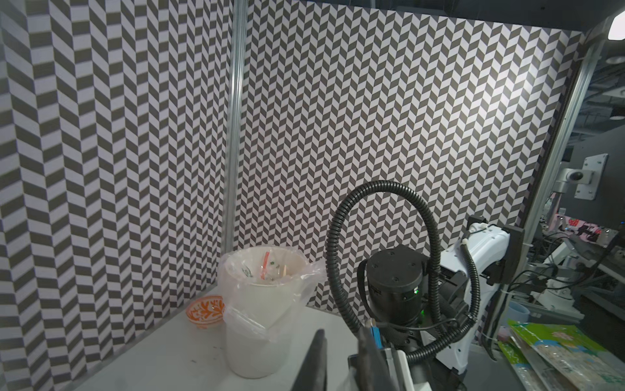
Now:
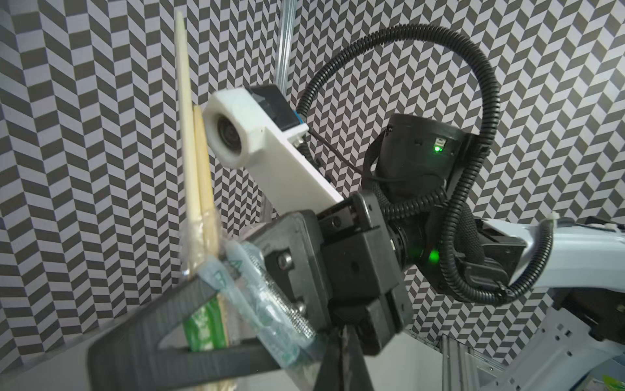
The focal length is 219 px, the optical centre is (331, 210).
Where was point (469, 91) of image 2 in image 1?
[396, 113]
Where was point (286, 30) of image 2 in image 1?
[241, 63]
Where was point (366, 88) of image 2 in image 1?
[318, 113]
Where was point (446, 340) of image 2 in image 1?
hidden
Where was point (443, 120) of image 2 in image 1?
[381, 136]
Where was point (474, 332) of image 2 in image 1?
hidden
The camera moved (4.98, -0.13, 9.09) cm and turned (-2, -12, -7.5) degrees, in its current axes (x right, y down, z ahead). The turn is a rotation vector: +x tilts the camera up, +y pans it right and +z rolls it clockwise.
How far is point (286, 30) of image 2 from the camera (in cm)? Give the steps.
Match in image 1: (241, 63)
Lens distortion: small, but non-square pixels can throw off triangulation
Estimated depth ~ 62.6 cm
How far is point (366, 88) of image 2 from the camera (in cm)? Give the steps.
Match in image 1: (318, 113)
Lens distortion: small, but non-square pixels can throw off triangulation
Estimated depth ~ 58.7 cm
